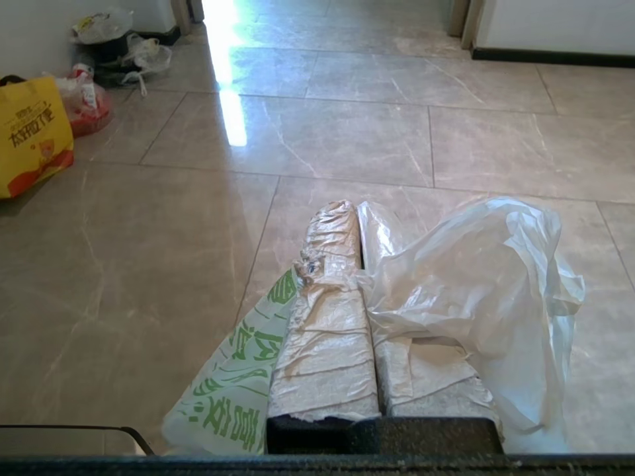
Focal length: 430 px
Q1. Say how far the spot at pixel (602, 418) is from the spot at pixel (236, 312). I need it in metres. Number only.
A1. 0.691

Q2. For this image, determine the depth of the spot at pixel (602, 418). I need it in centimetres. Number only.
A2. 72.3

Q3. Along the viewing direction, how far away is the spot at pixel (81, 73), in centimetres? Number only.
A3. 141.2

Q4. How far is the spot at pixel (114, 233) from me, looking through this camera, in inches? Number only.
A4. 40.5

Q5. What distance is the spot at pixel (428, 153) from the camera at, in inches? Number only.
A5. 48.8

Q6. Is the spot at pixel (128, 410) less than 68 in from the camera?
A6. Yes.

